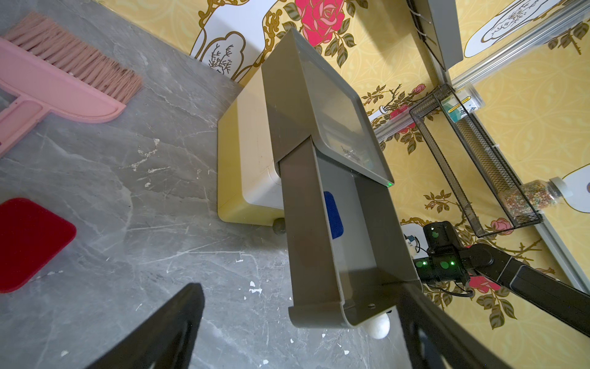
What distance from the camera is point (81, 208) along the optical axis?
0.222 metres

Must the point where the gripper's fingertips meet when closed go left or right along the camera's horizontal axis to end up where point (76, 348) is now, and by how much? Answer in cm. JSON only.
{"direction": "left", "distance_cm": 19.7}

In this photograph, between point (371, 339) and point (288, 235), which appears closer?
point (288, 235)

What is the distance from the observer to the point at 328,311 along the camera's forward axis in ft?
0.520

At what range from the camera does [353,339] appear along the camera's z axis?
431 millimetres

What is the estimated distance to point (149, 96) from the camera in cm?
33.2

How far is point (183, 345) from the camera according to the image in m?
0.083

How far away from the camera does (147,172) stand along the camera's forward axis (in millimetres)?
284

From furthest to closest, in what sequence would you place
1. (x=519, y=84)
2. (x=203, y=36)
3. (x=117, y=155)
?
1. (x=519, y=84)
2. (x=203, y=36)
3. (x=117, y=155)

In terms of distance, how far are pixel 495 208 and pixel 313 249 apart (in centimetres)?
73.4

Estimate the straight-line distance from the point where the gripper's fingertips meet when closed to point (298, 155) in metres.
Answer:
0.151

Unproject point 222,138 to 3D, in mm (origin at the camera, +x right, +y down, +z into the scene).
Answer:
(-137, -70, 378)

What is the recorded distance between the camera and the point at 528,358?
21.58 inches

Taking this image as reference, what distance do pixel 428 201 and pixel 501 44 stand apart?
0.513 m

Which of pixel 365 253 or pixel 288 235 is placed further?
pixel 365 253

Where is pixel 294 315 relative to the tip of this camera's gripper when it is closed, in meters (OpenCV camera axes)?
(-0.002, 0.062, 0.085)

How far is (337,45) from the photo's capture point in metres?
0.530

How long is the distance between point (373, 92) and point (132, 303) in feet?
2.524

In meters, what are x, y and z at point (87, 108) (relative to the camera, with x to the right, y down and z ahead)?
(-0.263, -0.083, 0.258)

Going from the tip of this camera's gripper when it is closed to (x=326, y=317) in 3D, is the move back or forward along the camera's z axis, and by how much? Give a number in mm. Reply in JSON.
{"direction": "forward", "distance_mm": 64}

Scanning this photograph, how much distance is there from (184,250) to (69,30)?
0.328m

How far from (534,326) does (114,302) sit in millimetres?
927

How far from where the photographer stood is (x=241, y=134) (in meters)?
0.325

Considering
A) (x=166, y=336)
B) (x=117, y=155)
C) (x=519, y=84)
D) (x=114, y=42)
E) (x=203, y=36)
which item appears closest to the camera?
(x=166, y=336)

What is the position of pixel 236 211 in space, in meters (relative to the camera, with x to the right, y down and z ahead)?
(-0.089, 0.045, 0.306)

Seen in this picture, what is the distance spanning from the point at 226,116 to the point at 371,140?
0.891 feet

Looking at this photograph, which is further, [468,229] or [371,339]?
[468,229]
